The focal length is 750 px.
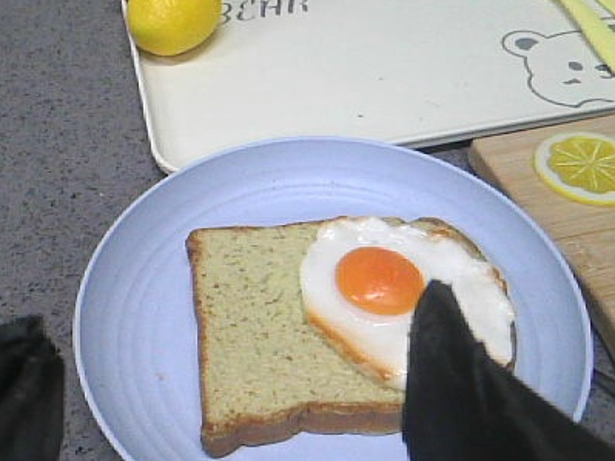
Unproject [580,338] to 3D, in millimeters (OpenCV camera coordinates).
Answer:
(116, 46, 338)

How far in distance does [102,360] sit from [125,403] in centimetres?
2.4

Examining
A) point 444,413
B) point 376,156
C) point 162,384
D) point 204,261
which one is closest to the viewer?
point 444,413

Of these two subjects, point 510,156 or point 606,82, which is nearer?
point 510,156

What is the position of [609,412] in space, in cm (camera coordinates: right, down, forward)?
(13.0, 7.9, 34.5)

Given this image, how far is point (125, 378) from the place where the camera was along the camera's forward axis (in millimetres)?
331

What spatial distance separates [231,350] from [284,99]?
0.219 m

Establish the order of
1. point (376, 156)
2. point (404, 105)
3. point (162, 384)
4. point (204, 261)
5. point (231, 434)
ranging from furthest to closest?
point (404, 105)
point (376, 156)
point (204, 261)
point (162, 384)
point (231, 434)

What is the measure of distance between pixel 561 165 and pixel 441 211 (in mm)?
77

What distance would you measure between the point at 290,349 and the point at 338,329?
0.022 meters

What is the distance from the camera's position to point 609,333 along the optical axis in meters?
0.362

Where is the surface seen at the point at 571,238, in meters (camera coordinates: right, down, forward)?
(0.133, 0.004, 0.397)

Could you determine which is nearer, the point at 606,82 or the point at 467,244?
the point at 467,244

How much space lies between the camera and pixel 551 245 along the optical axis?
1.214 ft

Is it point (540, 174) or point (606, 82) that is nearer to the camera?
point (540, 174)

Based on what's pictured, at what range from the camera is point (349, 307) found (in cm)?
33.4

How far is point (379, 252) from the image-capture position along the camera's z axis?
13.82 inches

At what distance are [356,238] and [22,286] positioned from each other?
172 millimetres

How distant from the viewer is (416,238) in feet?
1.216

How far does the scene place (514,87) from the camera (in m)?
0.509

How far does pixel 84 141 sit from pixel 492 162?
0.246m

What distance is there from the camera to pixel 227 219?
0.412m

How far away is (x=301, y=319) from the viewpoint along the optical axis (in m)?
0.339
